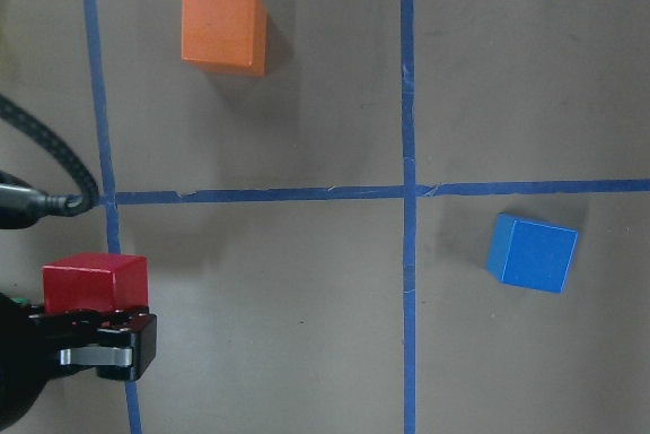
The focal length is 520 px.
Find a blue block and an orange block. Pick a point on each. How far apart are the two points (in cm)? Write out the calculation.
Blue block: pixel (530, 253), depth ≈ 38.8 cm
Orange block: pixel (224, 31), depth ≈ 35.8 cm
Gap in the image plane ≈ 26.8 cm
Depth gap = 38.8 - 35.8 = 3.0 cm
Straight-line distance = √(gap in the image plane² + depth gap²) = √(26.8² + 3.0²) = 27.0 cm
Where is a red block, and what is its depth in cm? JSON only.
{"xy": [96, 281], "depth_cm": 33.2}
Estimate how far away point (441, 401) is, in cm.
46.6
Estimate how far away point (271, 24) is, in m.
0.402
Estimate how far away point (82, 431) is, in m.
0.468
